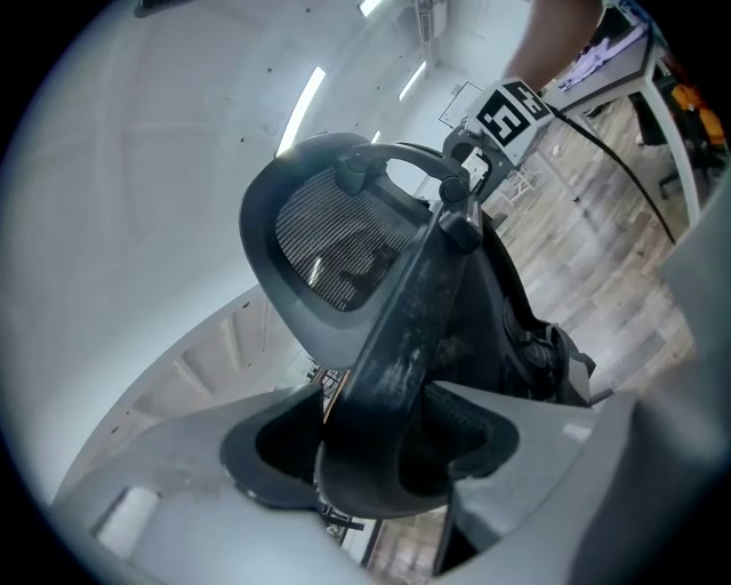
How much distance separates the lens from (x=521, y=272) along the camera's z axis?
1.28 meters

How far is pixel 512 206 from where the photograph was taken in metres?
1.91

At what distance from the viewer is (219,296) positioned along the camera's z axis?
1.52 meters

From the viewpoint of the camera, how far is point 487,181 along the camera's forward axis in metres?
0.20
